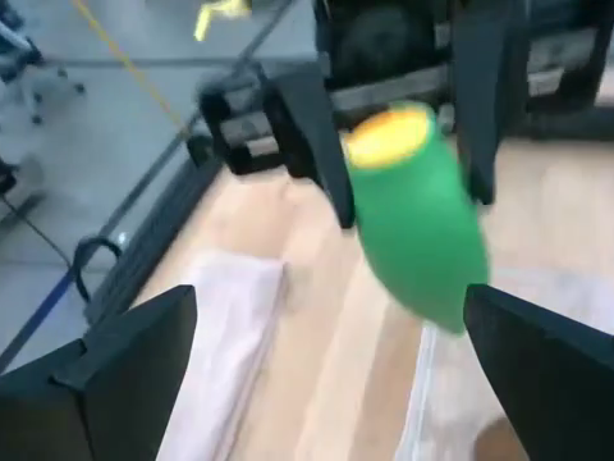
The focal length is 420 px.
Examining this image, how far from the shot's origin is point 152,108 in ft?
8.276

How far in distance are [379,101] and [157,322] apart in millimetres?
156

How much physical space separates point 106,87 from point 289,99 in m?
3.124

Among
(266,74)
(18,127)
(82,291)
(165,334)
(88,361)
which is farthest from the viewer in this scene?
(18,127)

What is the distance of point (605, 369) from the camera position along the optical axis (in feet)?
0.216

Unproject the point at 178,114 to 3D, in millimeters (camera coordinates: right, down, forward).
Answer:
(-754, -676, 2400)

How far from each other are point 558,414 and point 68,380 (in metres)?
0.084

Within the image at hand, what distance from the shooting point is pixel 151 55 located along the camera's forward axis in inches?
119.01

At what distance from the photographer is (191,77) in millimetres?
2696

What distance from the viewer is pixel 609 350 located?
0.071 metres

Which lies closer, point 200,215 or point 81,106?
point 200,215

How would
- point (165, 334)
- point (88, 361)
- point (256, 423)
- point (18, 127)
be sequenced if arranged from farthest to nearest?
point (18, 127) → point (256, 423) → point (165, 334) → point (88, 361)

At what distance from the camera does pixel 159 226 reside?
0.574 m

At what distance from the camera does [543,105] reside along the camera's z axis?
8.12 inches

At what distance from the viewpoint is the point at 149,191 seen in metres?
1.989

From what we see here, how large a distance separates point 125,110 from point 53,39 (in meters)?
1.864

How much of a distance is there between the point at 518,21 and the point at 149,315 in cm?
17.2

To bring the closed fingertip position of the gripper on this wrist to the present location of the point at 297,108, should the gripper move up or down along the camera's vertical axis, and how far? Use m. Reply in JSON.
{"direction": "up", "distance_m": 0.072}

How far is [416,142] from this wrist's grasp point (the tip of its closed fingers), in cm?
5.8

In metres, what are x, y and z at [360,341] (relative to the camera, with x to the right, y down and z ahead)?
(0.054, 0.113, 0.423)

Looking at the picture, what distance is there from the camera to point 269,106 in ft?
0.632

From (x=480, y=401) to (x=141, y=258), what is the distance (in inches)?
16.76

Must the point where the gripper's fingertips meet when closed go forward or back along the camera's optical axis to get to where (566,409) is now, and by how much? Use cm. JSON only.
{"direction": "back", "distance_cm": 3.5}

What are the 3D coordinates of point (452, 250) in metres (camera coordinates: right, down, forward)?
(0.047, 0.006, 0.135)

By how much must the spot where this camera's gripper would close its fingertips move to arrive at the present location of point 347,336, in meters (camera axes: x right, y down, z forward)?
(0.034, 0.089, 0.319)

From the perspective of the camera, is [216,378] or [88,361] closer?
[88,361]
